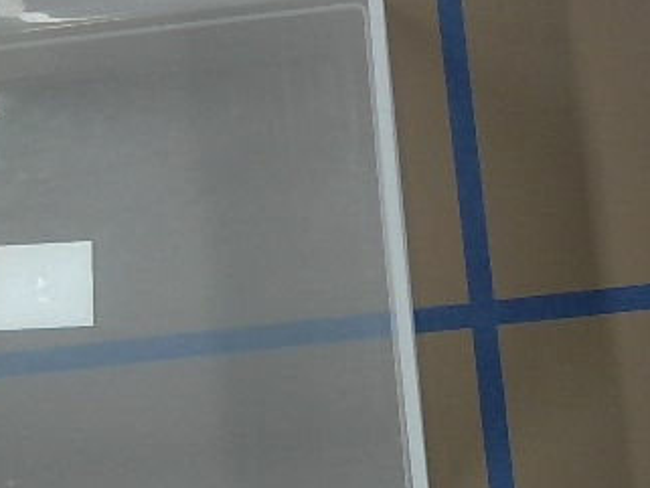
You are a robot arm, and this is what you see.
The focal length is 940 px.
Question: Let me know the depth of the point at (114, 430). Tell me briefly.
Answer: 39.2 cm.

Question: If I'm looking through this camera, how far away is the point at (499, 318)? Tell me briefly.
Answer: I'd say 36.8 cm.

Question: Could you estimate how far the point at (468, 37) is from the camera? Tell me briefly.
Answer: The camera is 37.9 cm from the point at (468, 37).

Question: Taking 50 cm as the threshold, is the point at (553, 462) beyond it from the camera? True or false?
Answer: false

Question: So how far away from us is the point at (21, 430) in this picture? Tell me briefly.
Answer: Depth: 39.9 cm.

Question: What's the depth of the point at (132, 468) in this frame? Tell me briefly.
Answer: Somewhere near 38.9 cm.

Question: How distant is the point at (468, 37) from the point at (365, 349)? Tell me briefly.
Answer: That's roughly 13.3 cm.

